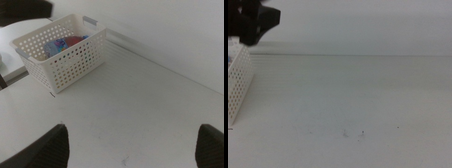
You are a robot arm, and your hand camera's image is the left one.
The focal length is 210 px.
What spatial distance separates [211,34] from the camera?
0.56 metres

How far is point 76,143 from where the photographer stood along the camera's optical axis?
0.57 meters

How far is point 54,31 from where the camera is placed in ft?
2.52

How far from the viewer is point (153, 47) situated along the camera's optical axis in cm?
73.6

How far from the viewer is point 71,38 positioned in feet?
2.54

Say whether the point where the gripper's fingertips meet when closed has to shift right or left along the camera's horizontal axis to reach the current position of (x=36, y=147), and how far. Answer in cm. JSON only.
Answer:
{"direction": "left", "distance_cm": 4.3}

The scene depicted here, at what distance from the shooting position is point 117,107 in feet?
2.17

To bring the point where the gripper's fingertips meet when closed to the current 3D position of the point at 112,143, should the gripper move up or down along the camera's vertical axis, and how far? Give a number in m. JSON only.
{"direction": "down", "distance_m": 0.127}

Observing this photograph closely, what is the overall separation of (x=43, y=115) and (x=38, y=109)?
0.03 meters

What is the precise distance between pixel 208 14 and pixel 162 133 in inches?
13.36

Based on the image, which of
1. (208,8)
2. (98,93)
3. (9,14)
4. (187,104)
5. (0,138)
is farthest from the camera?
(98,93)

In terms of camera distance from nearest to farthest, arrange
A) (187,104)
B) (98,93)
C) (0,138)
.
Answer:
(0,138) → (187,104) → (98,93)

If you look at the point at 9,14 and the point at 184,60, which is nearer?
the point at 9,14

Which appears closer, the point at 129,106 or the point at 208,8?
the point at 208,8

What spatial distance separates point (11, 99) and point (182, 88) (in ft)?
1.85

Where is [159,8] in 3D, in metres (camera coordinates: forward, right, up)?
(0.629, 0.142, 0.227)

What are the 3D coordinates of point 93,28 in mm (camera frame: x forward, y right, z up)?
(848, -71, 223)

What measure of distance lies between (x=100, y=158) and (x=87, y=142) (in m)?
0.06

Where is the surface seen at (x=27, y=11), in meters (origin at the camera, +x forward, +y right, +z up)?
(0.289, -0.112, 0.097)

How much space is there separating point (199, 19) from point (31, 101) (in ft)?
1.84

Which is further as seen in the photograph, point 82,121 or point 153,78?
point 153,78

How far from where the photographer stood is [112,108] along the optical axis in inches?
25.94

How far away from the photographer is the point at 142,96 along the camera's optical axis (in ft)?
2.26

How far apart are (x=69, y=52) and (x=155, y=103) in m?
0.31

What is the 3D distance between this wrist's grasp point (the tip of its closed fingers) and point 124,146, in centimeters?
46.3

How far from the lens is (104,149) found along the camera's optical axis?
0.56 metres

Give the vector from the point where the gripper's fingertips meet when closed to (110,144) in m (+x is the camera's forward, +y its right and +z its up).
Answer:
(0.448, -0.015, -0.131)
